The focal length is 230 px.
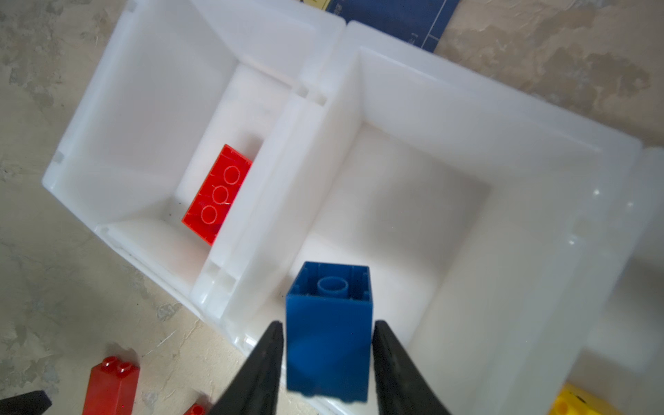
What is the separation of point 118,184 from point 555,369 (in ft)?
0.813

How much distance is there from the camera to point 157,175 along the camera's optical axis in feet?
0.604

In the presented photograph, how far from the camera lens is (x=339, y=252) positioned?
0.572ft

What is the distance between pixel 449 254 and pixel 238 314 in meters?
0.137

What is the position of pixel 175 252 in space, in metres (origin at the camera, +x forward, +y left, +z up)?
(0.172, 0.112, -0.033)

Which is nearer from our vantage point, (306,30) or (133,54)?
(306,30)

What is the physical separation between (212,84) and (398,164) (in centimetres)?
16.1

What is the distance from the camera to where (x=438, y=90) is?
0.320ft

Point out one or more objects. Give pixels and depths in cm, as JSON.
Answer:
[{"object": "blue brick", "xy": [329, 305], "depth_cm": 8.4}]

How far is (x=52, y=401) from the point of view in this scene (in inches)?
8.55

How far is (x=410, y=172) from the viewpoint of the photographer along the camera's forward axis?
169mm

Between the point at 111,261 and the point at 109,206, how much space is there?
86mm

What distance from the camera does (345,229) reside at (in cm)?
17.5

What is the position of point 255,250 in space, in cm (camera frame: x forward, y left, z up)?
(10.6, 3.3, -1.9)

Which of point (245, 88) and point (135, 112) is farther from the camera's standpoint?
point (245, 88)

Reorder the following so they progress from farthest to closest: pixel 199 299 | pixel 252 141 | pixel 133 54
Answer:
pixel 252 141 → pixel 133 54 → pixel 199 299

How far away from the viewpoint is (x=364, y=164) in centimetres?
17.5

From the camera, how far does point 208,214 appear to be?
173mm
